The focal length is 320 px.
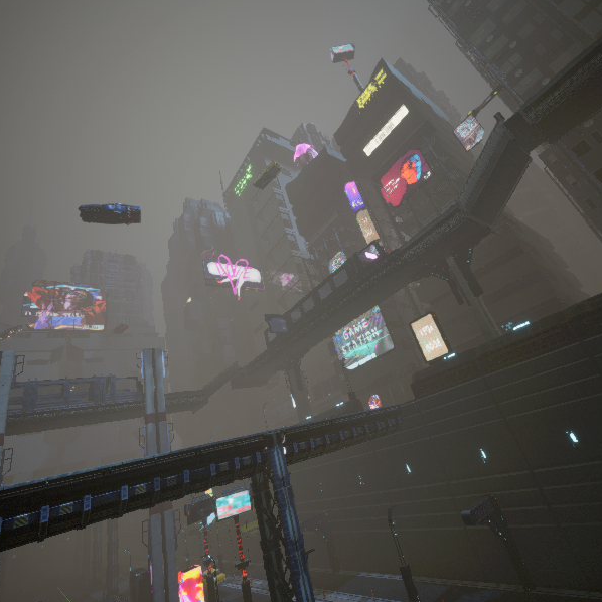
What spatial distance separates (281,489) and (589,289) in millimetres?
71457

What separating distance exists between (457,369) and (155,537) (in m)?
33.0

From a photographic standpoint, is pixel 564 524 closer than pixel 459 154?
Yes

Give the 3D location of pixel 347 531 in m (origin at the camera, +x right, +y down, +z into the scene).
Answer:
(4.49, 21.84, 30.86)

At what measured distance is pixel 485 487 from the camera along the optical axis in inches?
852

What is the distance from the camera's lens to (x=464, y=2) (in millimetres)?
35495

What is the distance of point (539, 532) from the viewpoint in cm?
1919

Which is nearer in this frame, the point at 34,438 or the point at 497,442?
the point at 497,442

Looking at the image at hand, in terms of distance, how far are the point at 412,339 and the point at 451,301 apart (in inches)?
371

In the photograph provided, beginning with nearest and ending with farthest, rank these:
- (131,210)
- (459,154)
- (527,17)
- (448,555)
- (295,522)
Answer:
(295,522)
(448,555)
(131,210)
(527,17)
(459,154)

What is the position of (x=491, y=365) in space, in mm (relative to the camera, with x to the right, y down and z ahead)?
(13434, 4540, 22440)

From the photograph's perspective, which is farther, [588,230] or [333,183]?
[588,230]

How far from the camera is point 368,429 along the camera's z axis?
952 inches

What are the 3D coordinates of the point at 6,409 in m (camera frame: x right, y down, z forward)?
(-27.71, 10.16, 31.06)

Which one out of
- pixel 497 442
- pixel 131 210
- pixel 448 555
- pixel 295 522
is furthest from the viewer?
pixel 131 210

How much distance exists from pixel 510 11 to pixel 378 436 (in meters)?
44.8

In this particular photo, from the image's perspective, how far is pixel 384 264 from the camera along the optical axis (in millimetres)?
29930

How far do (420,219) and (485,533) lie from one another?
3186 cm

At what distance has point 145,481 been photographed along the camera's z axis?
15359mm

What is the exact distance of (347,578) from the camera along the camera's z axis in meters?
28.7

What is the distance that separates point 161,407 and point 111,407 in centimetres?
522

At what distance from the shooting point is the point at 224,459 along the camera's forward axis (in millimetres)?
17609

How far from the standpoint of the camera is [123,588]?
5044 cm
